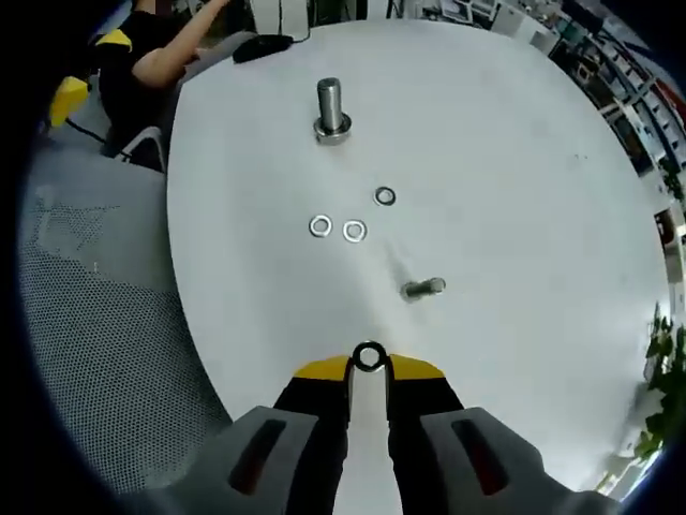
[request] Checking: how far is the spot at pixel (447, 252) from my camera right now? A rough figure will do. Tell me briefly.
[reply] Close to 7 inches.
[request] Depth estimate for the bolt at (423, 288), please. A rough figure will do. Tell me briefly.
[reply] 5 inches from the camera.
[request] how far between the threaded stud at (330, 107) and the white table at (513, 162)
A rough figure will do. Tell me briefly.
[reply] Around 9 inches, point to point.
